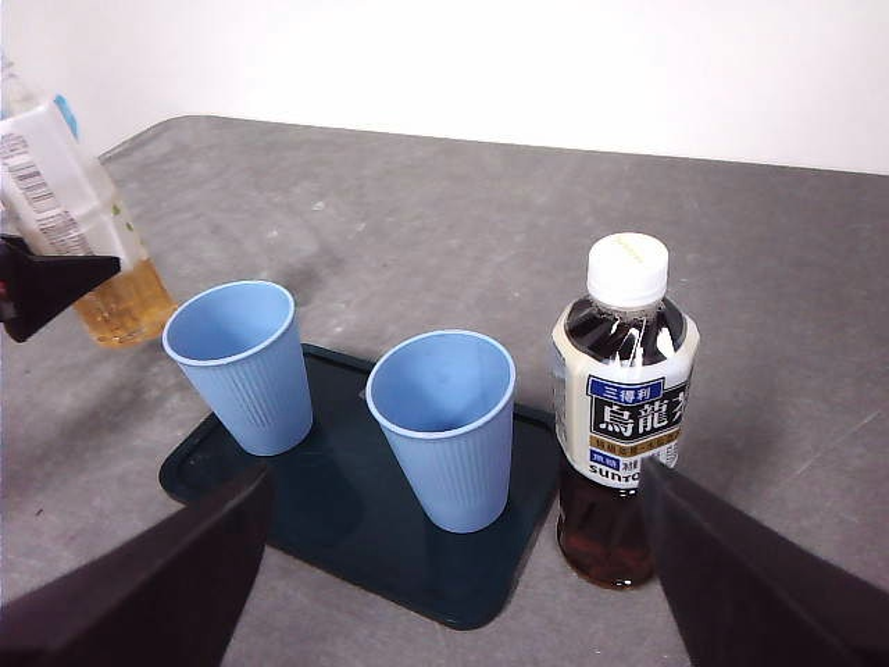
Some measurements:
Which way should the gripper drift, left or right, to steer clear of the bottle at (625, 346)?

Left.

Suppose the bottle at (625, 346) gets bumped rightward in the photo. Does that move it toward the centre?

No.

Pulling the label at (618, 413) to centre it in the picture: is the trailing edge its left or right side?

Right.

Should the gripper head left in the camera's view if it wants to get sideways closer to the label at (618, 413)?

No.

